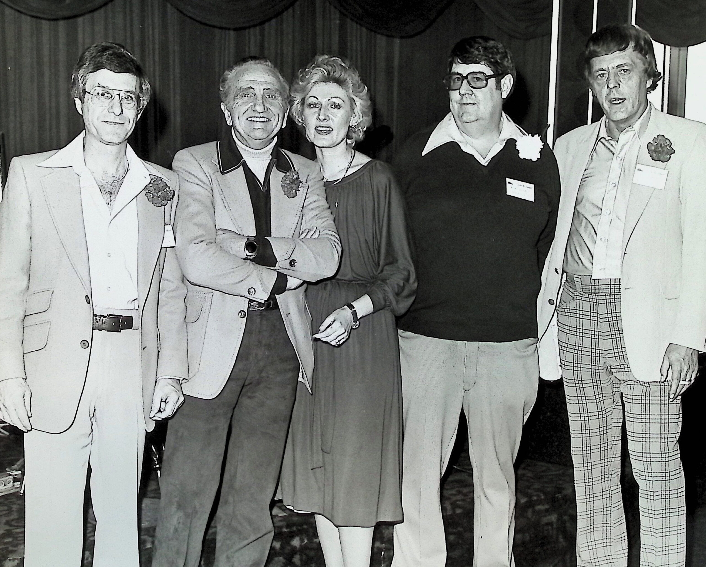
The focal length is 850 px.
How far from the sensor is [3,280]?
248 cm

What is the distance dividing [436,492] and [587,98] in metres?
3.48

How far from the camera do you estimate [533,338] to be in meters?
3.01

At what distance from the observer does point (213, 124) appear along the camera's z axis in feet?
20.2

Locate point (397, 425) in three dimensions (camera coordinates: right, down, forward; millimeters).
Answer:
(153, 486, 2910)

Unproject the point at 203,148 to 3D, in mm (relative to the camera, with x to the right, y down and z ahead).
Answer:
(-482, -436, 2750)

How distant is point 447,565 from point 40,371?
6.67 ft

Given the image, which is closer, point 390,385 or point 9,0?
point 390,385

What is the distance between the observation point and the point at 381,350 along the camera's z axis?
2.87 meters

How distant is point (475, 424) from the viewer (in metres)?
2.93

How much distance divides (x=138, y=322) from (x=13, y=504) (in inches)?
57.5

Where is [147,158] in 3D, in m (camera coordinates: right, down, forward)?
(-1.40, -0.85, 5.79)

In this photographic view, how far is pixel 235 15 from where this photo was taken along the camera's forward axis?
588cm

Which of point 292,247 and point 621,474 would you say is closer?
point 292,247

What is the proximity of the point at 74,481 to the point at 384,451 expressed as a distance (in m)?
1.00

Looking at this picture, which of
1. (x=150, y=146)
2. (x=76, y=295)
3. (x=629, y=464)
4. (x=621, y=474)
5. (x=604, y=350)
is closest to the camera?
(x=76, y=295)

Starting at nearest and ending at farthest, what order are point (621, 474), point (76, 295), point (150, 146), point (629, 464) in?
point (76, 295) < point (621, 474) < point (629, 464) < point (150, 146)

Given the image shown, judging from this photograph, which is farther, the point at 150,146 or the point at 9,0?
the point at 150,146

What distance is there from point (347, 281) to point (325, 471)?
64cm

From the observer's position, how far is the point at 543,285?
122 inches

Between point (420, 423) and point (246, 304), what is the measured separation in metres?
0.74

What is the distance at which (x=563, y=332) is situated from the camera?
3.07m

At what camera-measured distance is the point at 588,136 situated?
3.09m
